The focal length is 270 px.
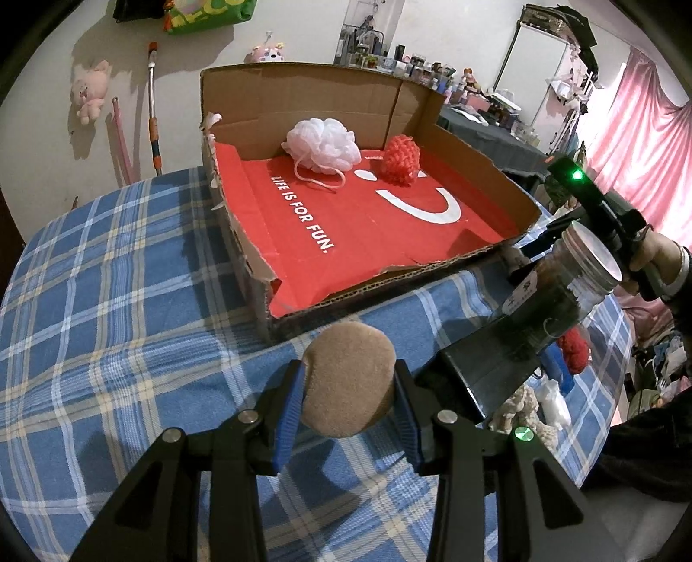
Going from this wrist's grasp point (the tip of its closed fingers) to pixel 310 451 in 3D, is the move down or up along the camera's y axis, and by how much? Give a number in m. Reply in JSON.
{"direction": "down", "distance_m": 0.052}

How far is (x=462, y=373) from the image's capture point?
11.1 centimetres

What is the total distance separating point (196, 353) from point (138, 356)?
4.5 centimetres

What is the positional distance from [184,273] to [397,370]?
177 millimetres

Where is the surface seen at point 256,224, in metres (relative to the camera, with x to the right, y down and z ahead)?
(-0.073, -0.061, 0.199)

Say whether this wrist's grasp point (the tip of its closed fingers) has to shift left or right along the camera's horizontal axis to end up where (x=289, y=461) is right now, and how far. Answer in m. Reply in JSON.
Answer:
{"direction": "left", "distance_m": 0.032}

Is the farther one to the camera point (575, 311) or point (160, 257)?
point (160, 257)

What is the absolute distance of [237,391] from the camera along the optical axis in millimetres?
143

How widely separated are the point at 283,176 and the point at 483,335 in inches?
10.87

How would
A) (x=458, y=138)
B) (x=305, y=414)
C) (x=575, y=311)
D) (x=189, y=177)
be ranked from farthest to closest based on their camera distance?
(x=458, y=138) → (x=189, y=177) → (x=575, y=311) → (x=305, y=414)

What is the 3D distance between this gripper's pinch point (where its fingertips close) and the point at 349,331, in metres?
0.02

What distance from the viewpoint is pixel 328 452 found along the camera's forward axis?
0.14 metres

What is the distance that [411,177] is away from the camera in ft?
1.05

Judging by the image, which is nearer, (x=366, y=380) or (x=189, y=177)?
(x=366, y=380)

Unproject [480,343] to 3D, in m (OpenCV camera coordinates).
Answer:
(0.069, 0.022, 0.124)

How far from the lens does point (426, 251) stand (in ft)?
0.83

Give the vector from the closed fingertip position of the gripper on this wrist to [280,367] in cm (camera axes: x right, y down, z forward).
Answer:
(-4.0, 0.7, 2.6)

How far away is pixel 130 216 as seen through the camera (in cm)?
21.0

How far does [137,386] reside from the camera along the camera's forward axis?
0.13 meters

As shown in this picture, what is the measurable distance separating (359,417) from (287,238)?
0.17 metres

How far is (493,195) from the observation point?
1.051 feet

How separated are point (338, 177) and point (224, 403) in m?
0.28

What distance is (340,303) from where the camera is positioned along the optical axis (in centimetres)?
16.1

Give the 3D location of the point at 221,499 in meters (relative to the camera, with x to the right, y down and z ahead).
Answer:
(-0.029, 0.047, 0.044)

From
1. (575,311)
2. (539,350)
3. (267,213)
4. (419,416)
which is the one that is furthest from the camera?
(267,213)

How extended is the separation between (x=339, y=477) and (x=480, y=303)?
0.20 metres
